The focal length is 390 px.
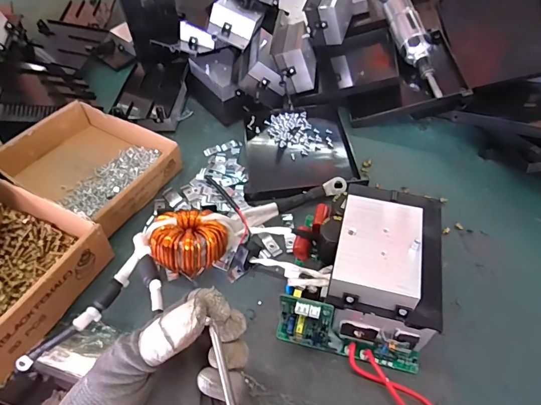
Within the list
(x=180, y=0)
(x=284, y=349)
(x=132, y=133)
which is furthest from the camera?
(x=180, y=0)

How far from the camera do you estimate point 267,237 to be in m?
0.41

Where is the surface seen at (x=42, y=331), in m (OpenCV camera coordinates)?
(-0.200, 0.113, 0.341)

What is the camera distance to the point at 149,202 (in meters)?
0.44

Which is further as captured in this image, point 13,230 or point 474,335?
point 13,230

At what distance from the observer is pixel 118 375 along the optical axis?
0.21 m

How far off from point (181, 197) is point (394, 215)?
24.5 cm

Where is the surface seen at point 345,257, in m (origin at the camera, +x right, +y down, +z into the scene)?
(0.055, 0.041, 0.288)

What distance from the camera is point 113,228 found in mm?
414

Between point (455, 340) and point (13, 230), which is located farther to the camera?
point (13, 230)

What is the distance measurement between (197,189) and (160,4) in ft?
1.13

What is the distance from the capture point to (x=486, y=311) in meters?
0.36

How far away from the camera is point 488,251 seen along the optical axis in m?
0.40

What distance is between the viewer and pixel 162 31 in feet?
2.06

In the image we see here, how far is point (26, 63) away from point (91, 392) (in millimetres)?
559

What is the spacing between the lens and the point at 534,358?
1.079 ft

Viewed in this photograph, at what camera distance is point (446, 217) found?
42.7 cm

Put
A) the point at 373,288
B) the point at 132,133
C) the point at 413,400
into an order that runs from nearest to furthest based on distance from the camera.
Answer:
the point at 373,288
the point at 413,400
the point at 132,133

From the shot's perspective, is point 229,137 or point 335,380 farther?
point 229,137

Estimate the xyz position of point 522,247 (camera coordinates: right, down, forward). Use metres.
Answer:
(0.261, 0.047, 0.403)

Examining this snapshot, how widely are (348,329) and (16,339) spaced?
10.71 inches

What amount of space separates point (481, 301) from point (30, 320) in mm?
400

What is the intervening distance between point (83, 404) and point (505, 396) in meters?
0.31
